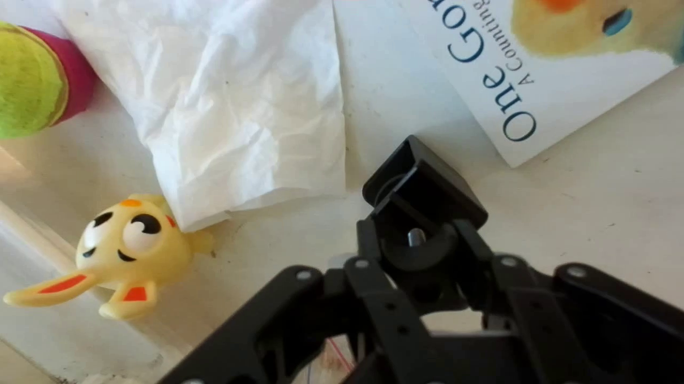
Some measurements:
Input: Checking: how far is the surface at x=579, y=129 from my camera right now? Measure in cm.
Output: 24.1 centimeters
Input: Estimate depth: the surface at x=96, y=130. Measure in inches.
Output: 11.2 inches
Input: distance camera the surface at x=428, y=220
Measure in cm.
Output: 19.2 centimeters
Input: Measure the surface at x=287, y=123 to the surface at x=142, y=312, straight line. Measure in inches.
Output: 4.9 inches
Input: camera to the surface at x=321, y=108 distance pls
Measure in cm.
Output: 25.3 centimeters
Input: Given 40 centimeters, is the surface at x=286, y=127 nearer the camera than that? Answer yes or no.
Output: yes
